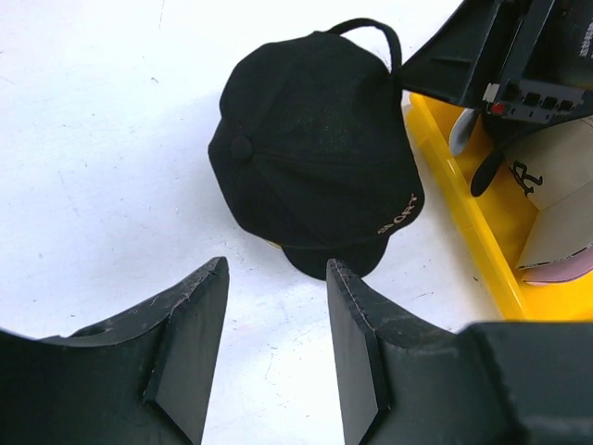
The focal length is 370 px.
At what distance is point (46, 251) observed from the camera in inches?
16.96

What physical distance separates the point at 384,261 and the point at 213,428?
284 millimetres

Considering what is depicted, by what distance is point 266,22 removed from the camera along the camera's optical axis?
19.74 inches

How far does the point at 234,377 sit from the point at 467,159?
1.316 feet

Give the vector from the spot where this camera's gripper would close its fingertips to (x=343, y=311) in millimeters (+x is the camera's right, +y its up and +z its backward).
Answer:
(20, -7, 48)

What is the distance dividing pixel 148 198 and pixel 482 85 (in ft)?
1.240

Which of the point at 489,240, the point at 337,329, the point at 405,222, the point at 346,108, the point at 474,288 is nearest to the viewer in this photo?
the point at 337,329

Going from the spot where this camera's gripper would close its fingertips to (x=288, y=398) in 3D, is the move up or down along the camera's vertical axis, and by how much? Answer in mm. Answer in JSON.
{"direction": "down", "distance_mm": 186}

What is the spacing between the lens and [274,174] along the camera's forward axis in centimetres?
23.6

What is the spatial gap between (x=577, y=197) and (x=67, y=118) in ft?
1.933

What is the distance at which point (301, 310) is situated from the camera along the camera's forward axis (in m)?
0.444

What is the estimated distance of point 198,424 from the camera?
10.8cm

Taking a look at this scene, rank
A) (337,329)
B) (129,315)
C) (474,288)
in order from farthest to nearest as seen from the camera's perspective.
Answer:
(474,288) → (337,329) → (129,315)

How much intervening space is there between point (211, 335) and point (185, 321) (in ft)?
0.104

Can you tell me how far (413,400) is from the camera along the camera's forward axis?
5.4 cm

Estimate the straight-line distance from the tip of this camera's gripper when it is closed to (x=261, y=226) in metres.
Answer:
0.116

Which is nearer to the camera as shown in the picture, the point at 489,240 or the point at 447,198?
the point at 489,240

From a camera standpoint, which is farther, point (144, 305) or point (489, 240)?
point (489, 240)

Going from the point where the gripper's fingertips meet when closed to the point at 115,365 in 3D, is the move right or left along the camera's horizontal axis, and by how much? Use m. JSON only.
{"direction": "left", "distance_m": 0.022}

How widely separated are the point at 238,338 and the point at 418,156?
330 mm

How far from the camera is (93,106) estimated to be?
463mm

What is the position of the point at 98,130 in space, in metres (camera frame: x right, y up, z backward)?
(-0.242, 0.122, -0.459)

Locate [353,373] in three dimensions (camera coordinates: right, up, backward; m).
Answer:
(0.015, -0.036, -0.088)

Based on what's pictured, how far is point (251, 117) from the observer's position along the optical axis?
23.7cm

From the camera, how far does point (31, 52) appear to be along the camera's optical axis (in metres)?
0.469

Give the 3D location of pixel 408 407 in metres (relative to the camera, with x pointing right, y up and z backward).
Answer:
(0.019, -0.028, -0.056)
